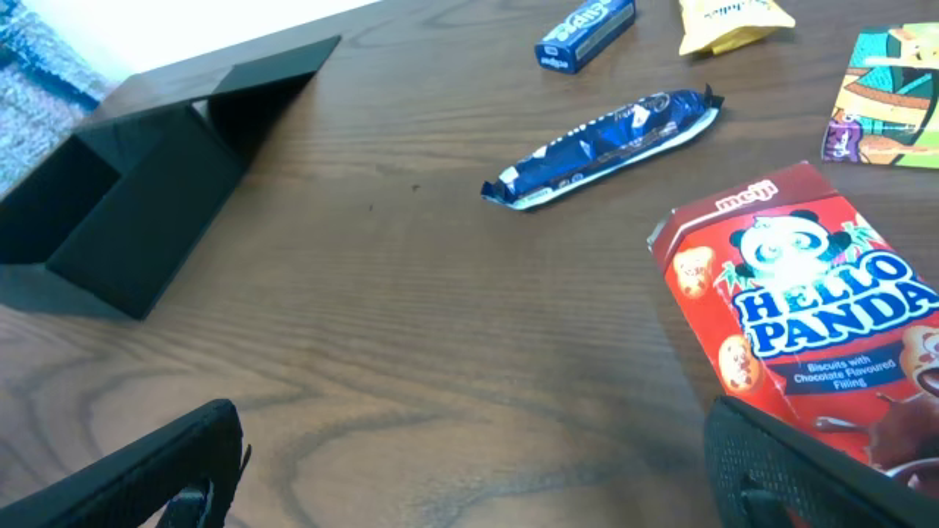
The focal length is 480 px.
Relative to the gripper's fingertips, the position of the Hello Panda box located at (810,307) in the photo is higher.
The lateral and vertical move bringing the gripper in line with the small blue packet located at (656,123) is 0.109 m right and 0.030 m up.
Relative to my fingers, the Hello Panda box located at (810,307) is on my right.
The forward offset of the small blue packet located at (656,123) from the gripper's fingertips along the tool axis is 0.212 m.
